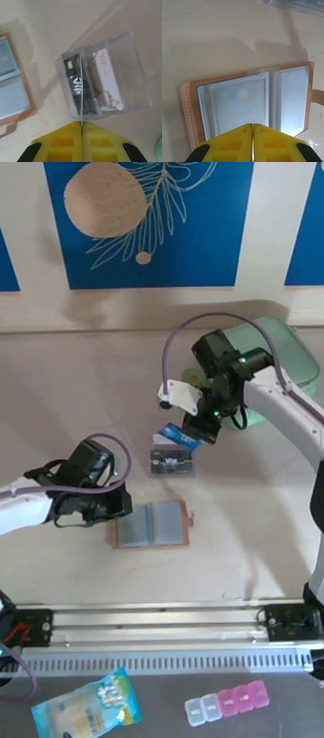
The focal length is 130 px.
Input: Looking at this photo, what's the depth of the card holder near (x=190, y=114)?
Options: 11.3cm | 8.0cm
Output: 11.3cm
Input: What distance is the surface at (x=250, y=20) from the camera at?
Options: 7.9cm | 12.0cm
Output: 12.0cm
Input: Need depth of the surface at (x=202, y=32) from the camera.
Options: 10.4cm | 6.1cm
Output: 10.4cm
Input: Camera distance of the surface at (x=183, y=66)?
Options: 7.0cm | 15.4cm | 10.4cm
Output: 10.4cm
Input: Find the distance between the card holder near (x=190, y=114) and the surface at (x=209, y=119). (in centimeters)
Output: 1.7cm
